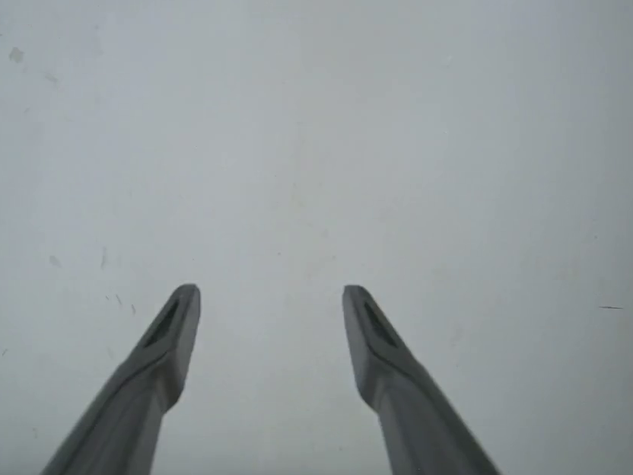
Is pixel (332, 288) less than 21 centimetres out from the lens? no
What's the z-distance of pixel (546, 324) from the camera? around 50.0 centimetres
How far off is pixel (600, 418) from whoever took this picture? around 51.5 centimetres
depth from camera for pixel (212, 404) around 47.8 centimetres
